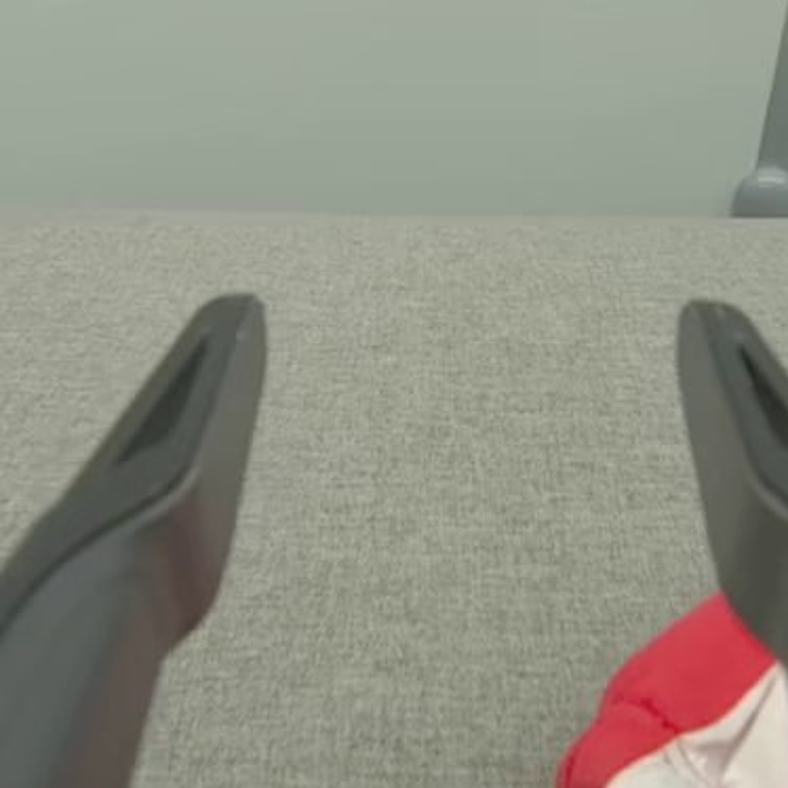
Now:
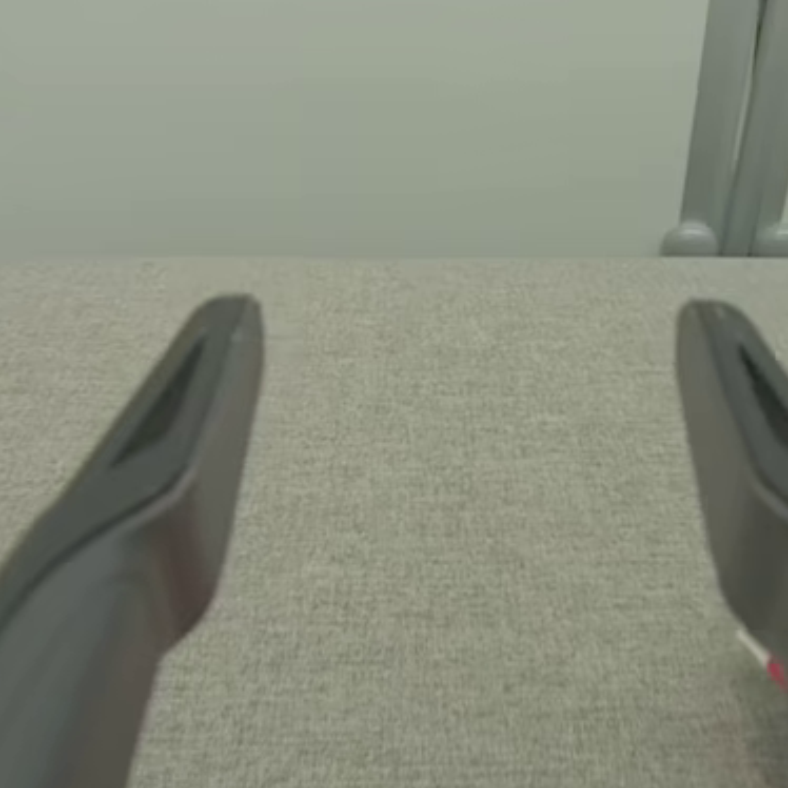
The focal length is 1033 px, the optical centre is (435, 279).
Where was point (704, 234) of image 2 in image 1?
[784, 183]
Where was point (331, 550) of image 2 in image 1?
[373, 651]
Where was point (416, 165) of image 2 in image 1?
[457, 102]
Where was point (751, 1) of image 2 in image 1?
out of view
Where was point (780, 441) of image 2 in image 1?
on the gripper
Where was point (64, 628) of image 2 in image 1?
on the gripper
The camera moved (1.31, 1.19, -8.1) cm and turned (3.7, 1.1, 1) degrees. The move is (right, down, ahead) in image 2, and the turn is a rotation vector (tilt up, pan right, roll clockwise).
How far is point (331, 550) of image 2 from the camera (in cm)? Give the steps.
Same point in image 1: (373, 651)
Lens distortion: small
With the camera's turn undone = (373, 651) rotated by (-3.7, -1.1, -1) degrees = (358, 730)
Shift in y = 730 - 550 = 180 px
Pixels from centre = 730 - 279 = 451 px
Depth = (focal length * move down - pixels from centre * move ahead) / shift = (1033 * 1.19 - 451 * (-8.1)) / 180 = (1229.27 - (-3653.1)) / 180 = 4882.37 / 180 = 27.1 cm
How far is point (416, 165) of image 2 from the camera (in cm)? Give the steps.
Same point in image 1: (457, 102)
Lens distortion: small
With the camera's turn undone = (457, 102) rotated by (-3.7, -1.1, -1) degrees = (435, 170)
Shift in x = 435 - 416 = 19 px
Pixels from centre = 435 - 435 = 0 px
Depth = (focal length * move right - pixels from centre * move ahead) / shift = (1033 * 1.31 - 0 * (-8.1)) / 19 = (1353.23 - 0) / 19 = 1353.23 / 19 = 71.2 cm
